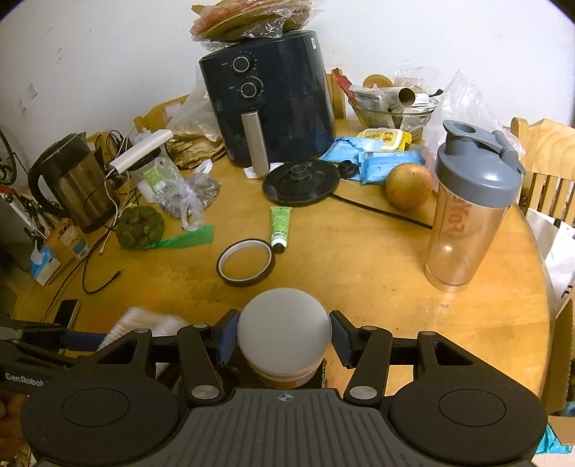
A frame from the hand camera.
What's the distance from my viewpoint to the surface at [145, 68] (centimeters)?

Around 74.5 centimeters.

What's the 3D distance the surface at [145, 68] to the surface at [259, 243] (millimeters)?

Around 896 millimeters.

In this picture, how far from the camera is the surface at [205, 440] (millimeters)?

Around 42 millimeters.

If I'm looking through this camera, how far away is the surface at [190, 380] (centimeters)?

Around 6.2 centimeters.

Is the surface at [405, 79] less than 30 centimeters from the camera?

No.

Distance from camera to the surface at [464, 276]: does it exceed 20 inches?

No.

